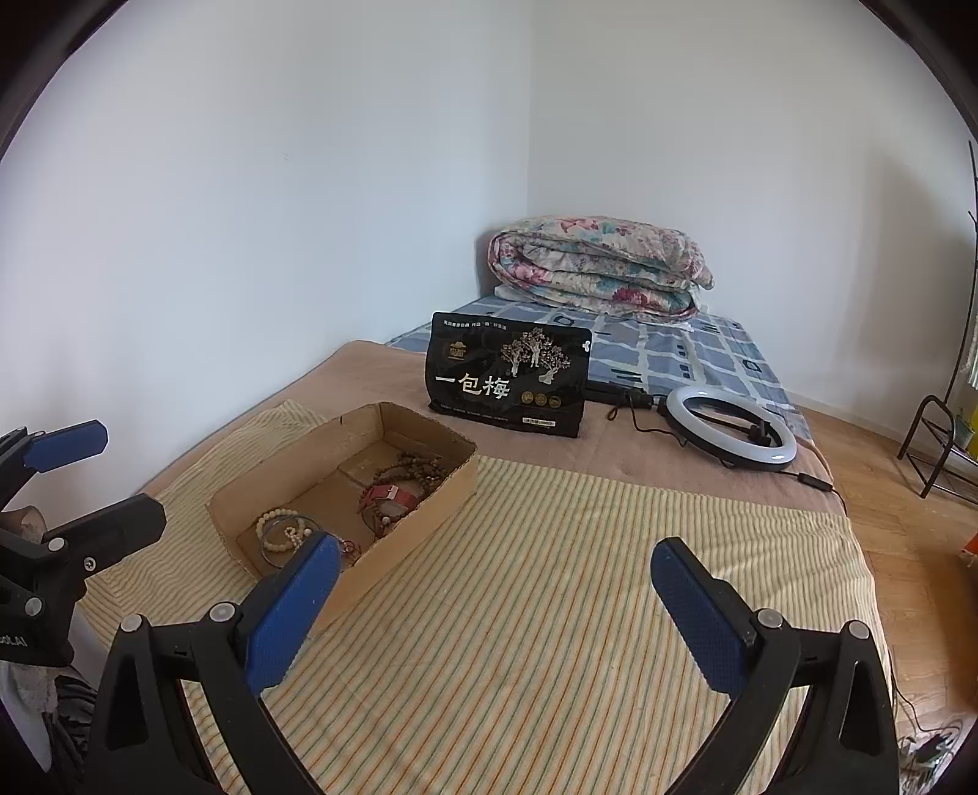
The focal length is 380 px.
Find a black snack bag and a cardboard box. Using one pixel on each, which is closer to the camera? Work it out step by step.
Black snack bag: pixel (511, 373), depth ≈ 52.8 cm
Cardboard box: pixel (321, 476), depth ≈ 41.8 cm
Depths: 41.8 < 52.8
Closer: cardboard box
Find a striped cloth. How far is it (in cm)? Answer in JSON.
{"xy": [521, 655], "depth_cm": 25.8}
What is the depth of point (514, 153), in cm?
123.8
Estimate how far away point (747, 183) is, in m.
1.060
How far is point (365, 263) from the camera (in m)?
0.751
